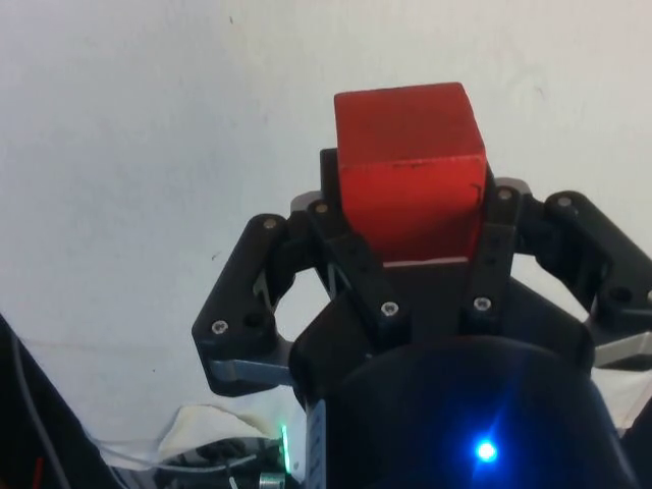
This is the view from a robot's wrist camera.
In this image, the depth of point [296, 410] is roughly 0.790 meters.
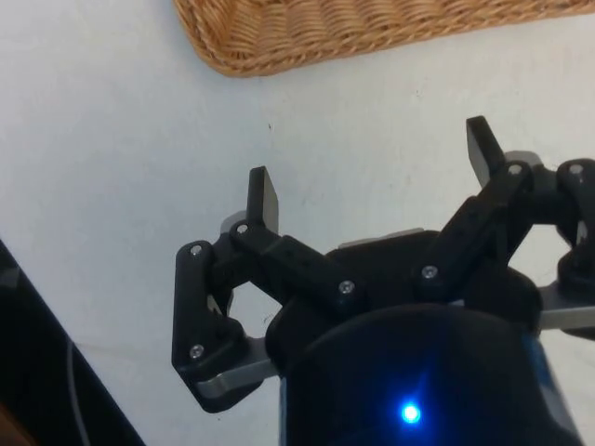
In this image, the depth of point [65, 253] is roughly 0.586 meters.
